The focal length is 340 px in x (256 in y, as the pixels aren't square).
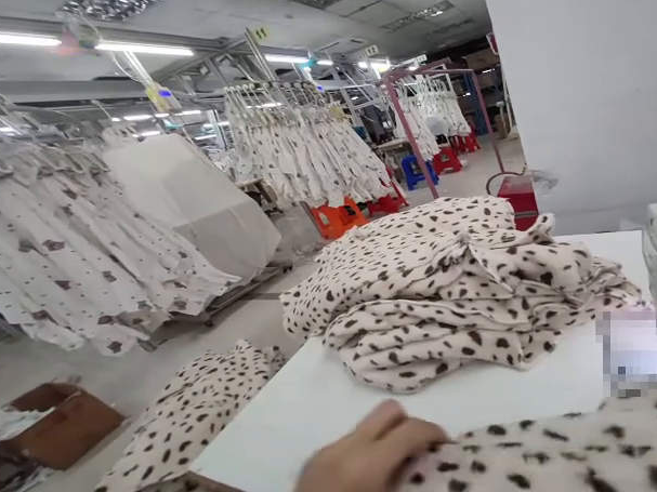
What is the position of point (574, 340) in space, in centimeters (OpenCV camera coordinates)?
(27.2, 14.2, 33.1)

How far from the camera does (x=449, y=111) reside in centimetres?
420.8

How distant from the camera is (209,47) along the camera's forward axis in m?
2.588

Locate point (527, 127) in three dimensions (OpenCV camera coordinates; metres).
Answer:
(0.576, -0.462, 0.853)

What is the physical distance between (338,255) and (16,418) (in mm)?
2135

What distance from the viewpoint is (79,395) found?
1890 millimetres

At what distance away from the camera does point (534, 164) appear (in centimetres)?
92.7

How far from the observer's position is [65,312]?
1.595 metres

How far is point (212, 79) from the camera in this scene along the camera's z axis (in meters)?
3.442

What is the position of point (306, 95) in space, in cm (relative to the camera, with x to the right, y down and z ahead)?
(-13.3, -136.8, 235.9)

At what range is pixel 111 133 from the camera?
10.523 feet

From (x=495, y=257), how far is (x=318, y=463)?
0.265 meters

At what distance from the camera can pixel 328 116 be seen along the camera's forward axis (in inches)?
94.88

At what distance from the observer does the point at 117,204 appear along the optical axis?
164.0 cm
